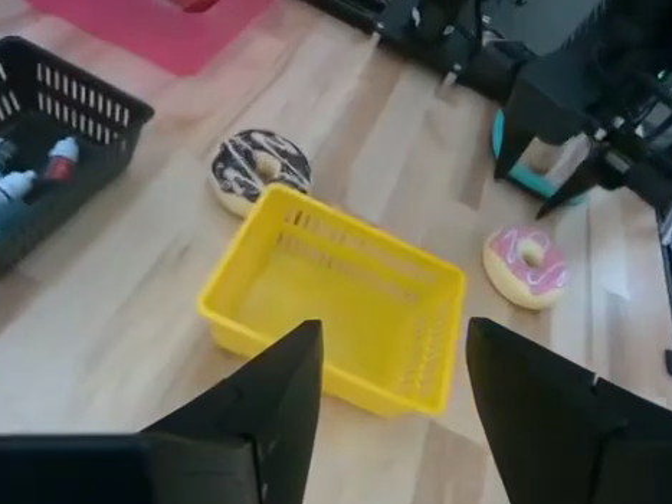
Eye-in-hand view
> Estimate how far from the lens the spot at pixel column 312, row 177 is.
Roughly 42.2 cm
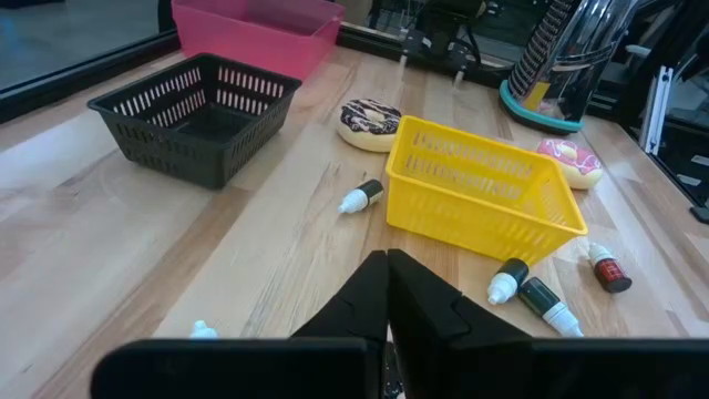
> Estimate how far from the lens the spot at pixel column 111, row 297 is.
Roughly 20.7 cm
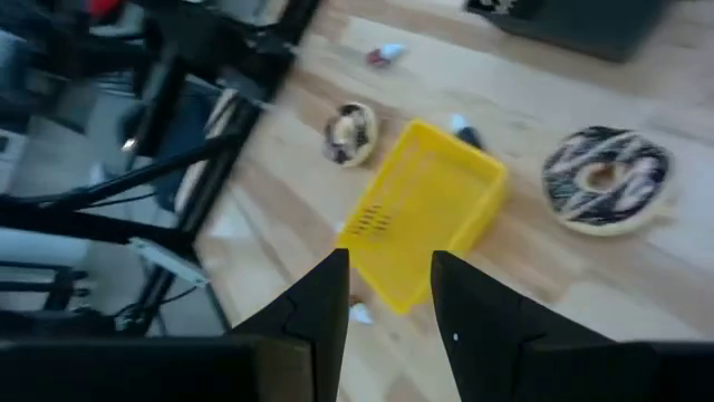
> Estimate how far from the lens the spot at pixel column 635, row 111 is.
Roughly 28.4 cm
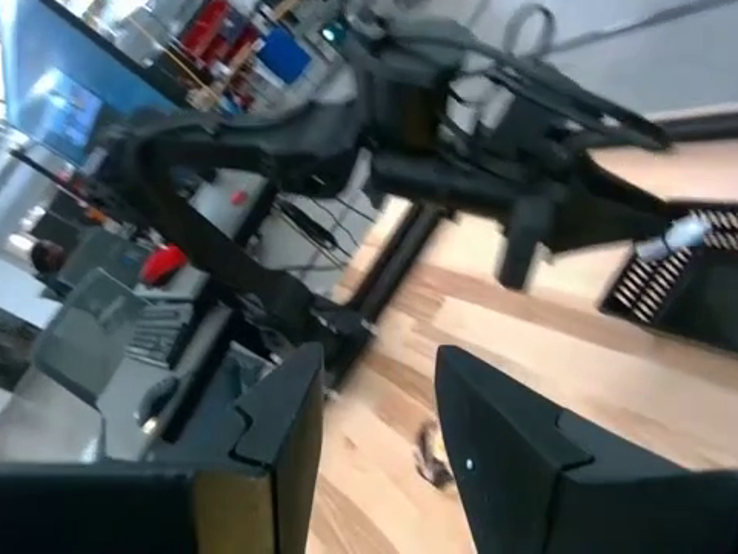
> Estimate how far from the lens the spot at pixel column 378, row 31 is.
Roughly 32.7 cm
